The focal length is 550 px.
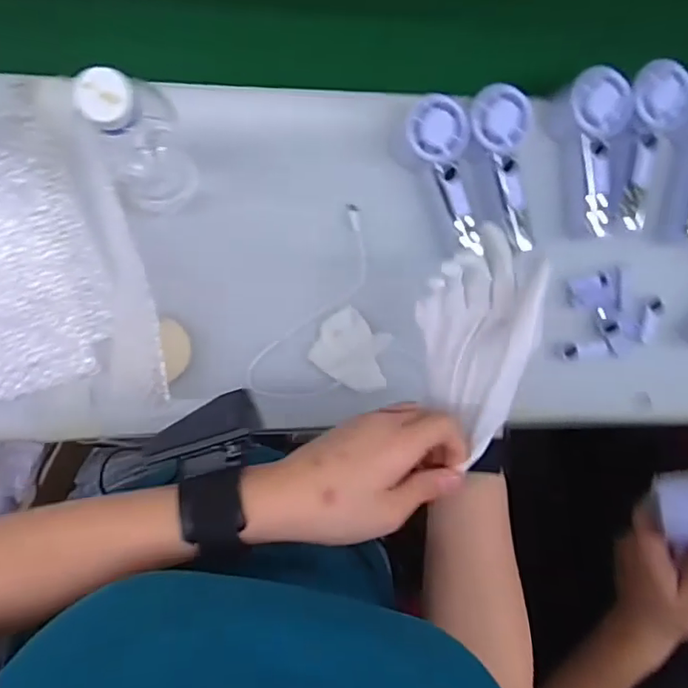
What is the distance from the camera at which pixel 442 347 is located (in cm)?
40.8

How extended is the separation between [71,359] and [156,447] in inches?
9.31

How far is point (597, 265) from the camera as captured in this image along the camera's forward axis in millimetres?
591

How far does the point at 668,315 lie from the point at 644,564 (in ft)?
0.825

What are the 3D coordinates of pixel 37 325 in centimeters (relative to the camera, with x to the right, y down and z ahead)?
(-28.1, -1.7, 49.1)

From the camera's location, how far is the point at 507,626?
36.4 centimetres

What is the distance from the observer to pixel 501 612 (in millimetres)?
365

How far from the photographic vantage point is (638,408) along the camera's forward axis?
61.7cm

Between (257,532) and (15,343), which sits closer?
(257,532)

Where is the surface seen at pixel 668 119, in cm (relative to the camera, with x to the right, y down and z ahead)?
(30.1, -21.0, 53.0)

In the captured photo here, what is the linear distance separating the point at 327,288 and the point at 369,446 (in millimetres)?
251

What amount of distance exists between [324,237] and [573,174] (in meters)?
0.252

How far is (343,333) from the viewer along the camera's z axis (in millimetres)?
550

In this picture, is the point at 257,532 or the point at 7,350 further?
the point at 7,350

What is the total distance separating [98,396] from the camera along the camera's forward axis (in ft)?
1.723

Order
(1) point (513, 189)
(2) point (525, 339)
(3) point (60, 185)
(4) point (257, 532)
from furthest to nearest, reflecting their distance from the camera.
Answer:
(1) point (513, 189) > (3) point (60, 185) > (2) point (525, 339) > (4) point (257, 532)

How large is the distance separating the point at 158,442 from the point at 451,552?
206mm

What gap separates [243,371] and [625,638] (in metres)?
0.456

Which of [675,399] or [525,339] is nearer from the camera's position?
[525,339]

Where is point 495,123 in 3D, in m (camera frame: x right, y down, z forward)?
(0.136, -0.201, 0.508)

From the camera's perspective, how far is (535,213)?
0.588 meters

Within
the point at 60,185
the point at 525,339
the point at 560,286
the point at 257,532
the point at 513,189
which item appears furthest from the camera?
the point at 560,286

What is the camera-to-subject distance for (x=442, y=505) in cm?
38.2
